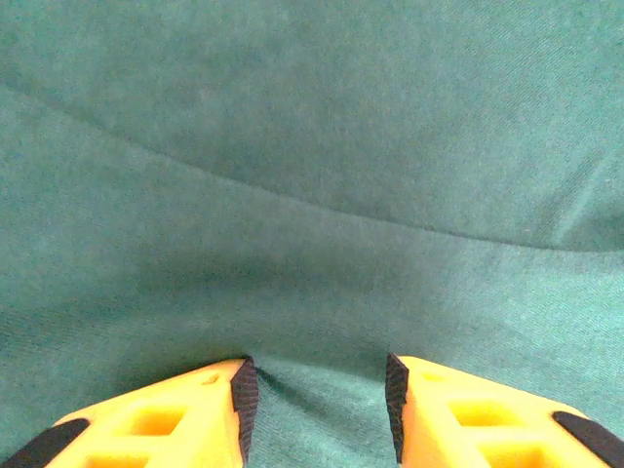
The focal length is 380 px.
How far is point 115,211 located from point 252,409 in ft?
0.188

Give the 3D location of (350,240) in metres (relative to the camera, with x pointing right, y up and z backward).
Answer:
(0.010, -0.002, -0.099)

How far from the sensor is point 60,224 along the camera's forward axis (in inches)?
3.20

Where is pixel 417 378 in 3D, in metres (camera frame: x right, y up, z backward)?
(0.021, -0.029, -0.077)

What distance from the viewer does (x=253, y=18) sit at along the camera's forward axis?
0.089m

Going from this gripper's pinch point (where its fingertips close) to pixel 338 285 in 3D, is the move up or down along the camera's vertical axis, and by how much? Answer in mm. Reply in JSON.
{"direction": "up", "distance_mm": 21}

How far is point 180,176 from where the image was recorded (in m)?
0.087

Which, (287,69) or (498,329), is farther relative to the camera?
(498,329)

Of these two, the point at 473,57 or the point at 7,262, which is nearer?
the point at 7,262

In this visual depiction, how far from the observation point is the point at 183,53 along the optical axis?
0.281ft

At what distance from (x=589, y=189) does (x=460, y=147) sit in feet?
0.161

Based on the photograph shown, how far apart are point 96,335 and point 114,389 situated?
0.013 meters

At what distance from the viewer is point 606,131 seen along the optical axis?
0.394ft

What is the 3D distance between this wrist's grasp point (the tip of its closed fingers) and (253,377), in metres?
0.016

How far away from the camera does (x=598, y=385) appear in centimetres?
12.6

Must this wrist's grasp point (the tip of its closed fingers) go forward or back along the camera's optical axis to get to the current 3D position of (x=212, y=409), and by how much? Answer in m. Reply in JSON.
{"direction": "back", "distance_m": 0.026}

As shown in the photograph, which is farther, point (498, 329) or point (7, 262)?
point (498, 329)

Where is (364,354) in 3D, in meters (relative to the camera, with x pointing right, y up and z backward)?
(0.013, -0.032, -0.100)

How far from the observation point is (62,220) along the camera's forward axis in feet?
0.267

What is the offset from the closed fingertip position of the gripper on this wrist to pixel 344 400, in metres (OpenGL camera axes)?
(0.007, -0.008, -0.005)

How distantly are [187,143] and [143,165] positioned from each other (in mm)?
11

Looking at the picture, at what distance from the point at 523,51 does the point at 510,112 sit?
0.059 ft

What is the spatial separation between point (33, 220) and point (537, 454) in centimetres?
10.3

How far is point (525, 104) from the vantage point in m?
0.111

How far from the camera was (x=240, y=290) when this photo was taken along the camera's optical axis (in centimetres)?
9.3
